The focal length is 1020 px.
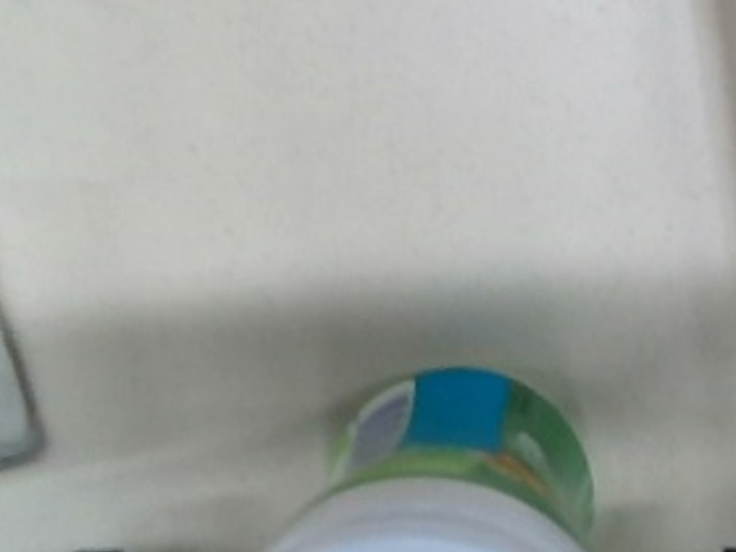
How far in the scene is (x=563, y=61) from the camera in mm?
185

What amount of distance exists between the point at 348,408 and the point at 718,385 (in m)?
0.072

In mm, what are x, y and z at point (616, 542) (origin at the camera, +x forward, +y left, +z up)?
(200, -49, -53)

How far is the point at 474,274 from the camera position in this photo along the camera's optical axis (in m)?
0.195

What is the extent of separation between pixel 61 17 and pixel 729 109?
0.421ft

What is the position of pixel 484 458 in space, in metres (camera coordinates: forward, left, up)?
(0.149, -0.017, -0.027)

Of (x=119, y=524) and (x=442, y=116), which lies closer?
(x=442, y=116)

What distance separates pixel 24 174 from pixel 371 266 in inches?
2.76

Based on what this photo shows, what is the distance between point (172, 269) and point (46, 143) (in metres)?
0.034

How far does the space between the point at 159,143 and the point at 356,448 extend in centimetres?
7.1

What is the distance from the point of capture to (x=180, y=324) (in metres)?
0.206

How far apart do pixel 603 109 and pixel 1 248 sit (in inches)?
4.75

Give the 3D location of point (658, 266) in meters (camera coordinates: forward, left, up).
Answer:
(0.189, -0.055, 0.002)

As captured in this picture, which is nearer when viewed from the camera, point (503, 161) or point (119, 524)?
point (503, 161)

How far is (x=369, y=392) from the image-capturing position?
202 millimetres

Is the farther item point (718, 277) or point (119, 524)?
point (119, 524)

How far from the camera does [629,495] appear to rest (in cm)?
19.7

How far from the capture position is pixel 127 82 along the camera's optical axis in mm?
200

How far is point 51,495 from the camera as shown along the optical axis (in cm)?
21.7

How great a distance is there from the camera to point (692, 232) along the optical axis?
18.7 centimetres

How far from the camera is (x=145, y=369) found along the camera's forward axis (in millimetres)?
209
